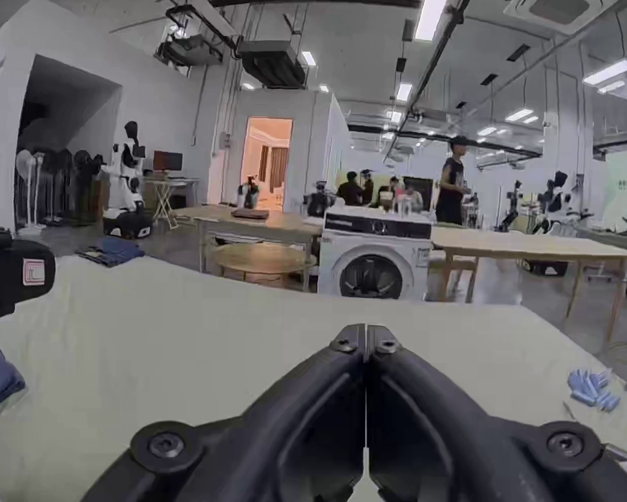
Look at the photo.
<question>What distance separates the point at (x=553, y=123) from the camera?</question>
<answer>4.46 meters</answer>
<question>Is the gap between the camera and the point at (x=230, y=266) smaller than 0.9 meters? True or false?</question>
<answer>false</answer>
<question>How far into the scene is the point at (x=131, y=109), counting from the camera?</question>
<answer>4.15 meters</answer>
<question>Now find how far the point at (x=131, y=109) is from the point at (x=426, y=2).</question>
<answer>5.03 meters</answer>
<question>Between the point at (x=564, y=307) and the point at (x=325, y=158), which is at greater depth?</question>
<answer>the point at (x=325, y=158)</answer>
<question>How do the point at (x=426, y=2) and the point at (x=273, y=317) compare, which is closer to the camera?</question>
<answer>the point at (x=273, y=317)</answer>
